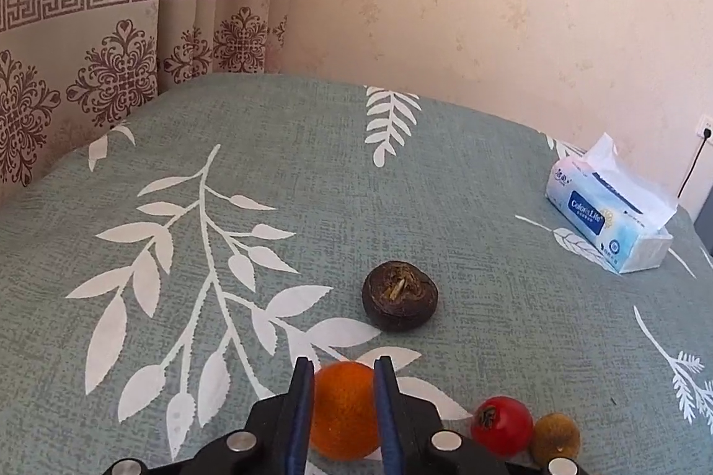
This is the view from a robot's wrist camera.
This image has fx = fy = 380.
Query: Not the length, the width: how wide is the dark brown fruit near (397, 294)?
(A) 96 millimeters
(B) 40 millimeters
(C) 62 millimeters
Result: B
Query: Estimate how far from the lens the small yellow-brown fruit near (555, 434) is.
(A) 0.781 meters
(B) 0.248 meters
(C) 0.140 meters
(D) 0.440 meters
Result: C
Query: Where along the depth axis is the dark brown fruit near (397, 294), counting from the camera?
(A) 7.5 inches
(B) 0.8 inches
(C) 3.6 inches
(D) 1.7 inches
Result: A
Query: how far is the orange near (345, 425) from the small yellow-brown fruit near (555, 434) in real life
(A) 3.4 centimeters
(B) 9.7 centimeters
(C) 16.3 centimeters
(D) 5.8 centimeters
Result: B
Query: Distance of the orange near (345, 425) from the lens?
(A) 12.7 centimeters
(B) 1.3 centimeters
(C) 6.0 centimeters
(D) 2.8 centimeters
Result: A
